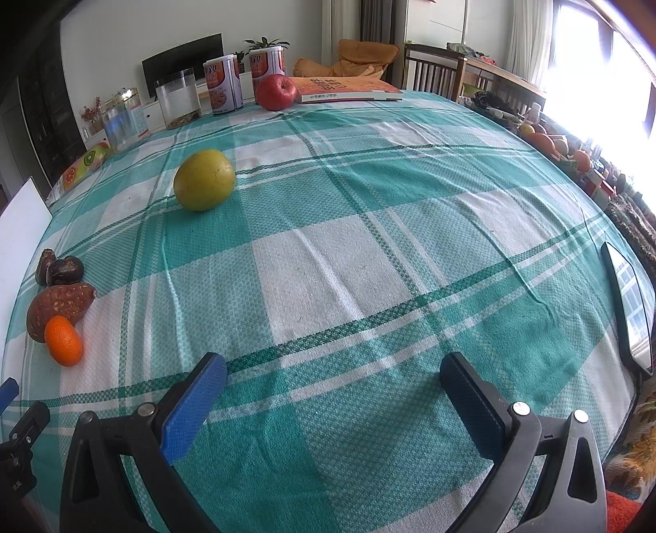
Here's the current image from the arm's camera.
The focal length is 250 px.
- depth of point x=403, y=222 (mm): 170
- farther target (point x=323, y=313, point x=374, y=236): point x=374, y=236
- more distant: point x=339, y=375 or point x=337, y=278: point x=337, y=278
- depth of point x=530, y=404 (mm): 91
